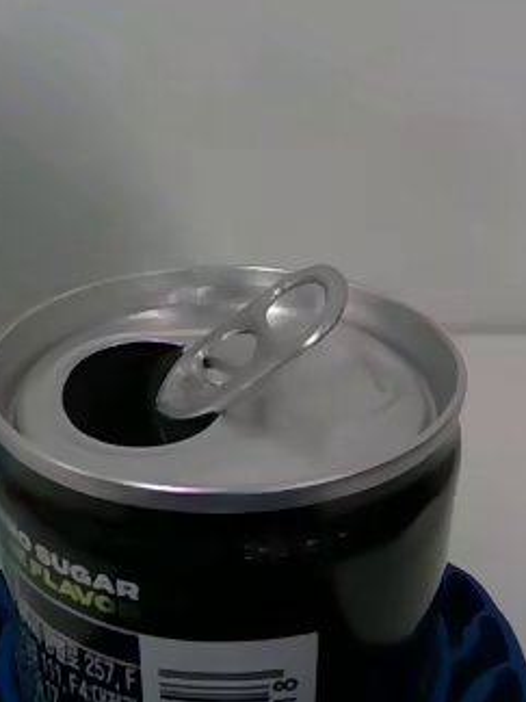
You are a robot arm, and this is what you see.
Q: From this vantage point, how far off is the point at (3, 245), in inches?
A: About 14.8 in.
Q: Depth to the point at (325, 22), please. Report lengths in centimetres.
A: About 31.1 cm.
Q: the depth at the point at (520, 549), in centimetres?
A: About 28.6 cm.
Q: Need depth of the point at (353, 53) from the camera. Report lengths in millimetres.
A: About 317 mm.
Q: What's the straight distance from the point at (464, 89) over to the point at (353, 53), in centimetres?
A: About 4.5 cm.
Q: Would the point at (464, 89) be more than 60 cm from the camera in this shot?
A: No.
